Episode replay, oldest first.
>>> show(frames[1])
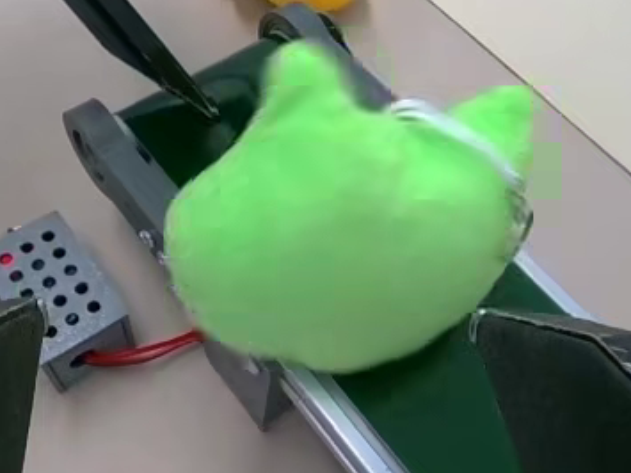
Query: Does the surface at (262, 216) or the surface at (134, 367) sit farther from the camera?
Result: The surface at (134, 367).
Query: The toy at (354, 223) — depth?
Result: About 175 millimetres.
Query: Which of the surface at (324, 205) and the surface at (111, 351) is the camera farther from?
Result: The surface at (111, 351).
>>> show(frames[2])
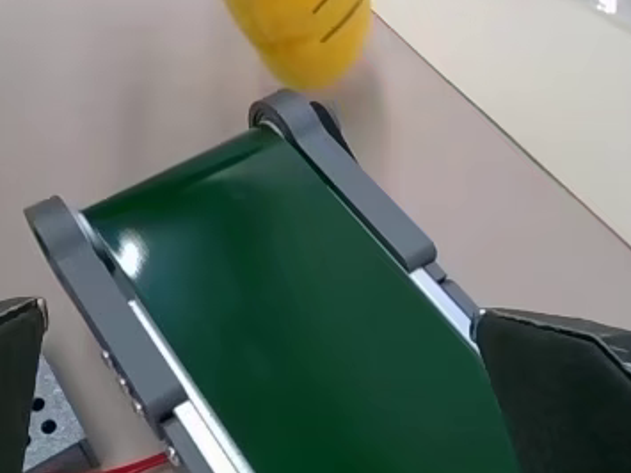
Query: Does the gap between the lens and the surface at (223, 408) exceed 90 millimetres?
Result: Yes.
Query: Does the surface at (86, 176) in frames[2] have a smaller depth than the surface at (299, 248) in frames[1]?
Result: No.
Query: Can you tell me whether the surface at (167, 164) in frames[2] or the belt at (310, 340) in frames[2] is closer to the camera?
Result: The belt at (310, 340) in frames[2].
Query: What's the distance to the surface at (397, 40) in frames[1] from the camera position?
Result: About 409 millimetres.
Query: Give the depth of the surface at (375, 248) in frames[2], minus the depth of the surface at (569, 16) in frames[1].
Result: -188 millimetres.
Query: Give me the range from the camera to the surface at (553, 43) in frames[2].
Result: About 421 millimetres.
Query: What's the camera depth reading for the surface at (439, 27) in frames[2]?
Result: About 420 millimetres.
